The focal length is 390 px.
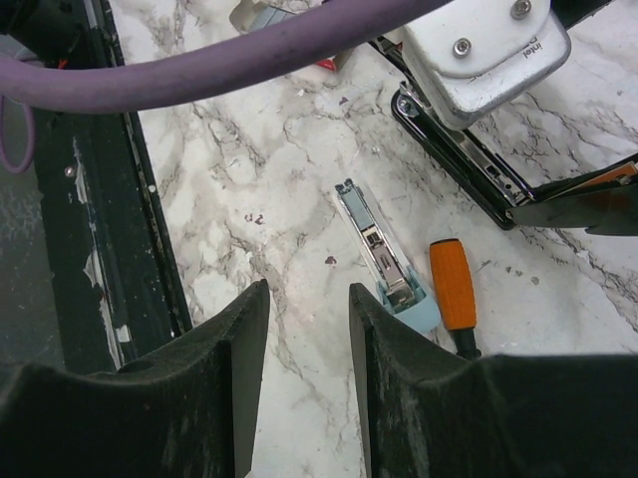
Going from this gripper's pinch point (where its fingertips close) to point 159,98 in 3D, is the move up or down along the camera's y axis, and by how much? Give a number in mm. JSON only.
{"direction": "up", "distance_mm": 52}

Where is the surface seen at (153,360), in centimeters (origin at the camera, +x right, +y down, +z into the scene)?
(-3.4, 2.4, 7.8)

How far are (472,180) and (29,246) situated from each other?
1.528 feet

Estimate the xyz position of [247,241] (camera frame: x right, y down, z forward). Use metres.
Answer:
(-0.068, 0.000, 0.357)

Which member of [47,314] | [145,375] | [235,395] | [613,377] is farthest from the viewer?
[47,314]

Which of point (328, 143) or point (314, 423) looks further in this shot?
point (328, 143)

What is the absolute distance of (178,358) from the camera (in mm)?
79

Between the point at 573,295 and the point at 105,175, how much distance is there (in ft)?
1.502

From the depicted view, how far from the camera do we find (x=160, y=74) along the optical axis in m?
0.085

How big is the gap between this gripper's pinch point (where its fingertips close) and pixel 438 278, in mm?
158

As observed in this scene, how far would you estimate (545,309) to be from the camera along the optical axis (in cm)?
27.5

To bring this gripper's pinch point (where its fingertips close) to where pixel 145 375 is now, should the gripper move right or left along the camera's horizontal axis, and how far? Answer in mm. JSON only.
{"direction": "left", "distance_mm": 24}

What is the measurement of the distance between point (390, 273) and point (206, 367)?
20.6cm

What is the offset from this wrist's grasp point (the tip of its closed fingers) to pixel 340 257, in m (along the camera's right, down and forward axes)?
(0.021, -0.006, 0.179)

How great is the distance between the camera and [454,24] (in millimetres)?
120

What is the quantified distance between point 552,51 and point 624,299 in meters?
0.220

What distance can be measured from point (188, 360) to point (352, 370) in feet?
0.796

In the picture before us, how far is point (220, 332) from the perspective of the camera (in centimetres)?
9.6

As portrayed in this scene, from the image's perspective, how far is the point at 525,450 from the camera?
0.029 m

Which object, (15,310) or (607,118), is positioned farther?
(15,310)

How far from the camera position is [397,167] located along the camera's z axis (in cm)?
33.3

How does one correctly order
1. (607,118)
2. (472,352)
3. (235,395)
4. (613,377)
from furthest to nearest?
(607,118), (472,352), (235,395), (613,377)

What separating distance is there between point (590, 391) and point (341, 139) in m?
0.340

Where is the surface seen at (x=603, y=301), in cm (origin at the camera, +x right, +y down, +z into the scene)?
(19.4, 4.1, 26.6)

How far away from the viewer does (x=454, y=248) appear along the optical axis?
0.914 feet

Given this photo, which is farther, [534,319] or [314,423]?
[314,423]

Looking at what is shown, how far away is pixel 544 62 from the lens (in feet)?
0.396
